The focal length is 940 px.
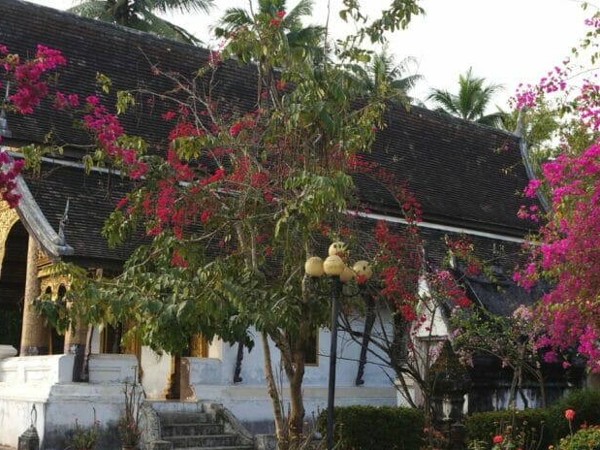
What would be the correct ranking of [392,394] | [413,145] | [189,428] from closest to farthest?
[189,428]
[392,394]
[413,145]

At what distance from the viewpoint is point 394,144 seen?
23290mm

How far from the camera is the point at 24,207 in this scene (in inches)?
607

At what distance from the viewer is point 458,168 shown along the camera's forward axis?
24418 millimetres

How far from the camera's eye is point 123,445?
47.9ft

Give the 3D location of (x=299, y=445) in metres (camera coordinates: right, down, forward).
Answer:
(-0.01, 2.64, 11.23)

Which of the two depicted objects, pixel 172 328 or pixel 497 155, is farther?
pixel 497 155

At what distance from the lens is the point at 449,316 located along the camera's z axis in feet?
51.6

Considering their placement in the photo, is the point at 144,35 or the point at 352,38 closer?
the point at 352,38

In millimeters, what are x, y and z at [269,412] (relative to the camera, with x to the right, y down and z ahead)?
(-567, 3537, 17664)

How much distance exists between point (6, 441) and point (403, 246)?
782 centimetres

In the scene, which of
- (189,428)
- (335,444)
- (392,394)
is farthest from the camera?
(392,394)

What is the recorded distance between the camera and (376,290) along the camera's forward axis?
1458cm

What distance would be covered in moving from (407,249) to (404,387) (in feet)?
7.00

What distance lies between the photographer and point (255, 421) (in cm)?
1743

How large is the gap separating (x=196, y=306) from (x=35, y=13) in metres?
11.6

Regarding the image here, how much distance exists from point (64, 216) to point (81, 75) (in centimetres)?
463

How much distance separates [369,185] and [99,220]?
666 centimetres

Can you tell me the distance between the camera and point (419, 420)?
13.8m

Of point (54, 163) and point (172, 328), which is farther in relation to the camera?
point (54, 163)

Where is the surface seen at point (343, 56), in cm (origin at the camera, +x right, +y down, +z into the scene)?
(54, -209, 1167)

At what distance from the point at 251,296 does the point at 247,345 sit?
562mm

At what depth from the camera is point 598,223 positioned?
912cm
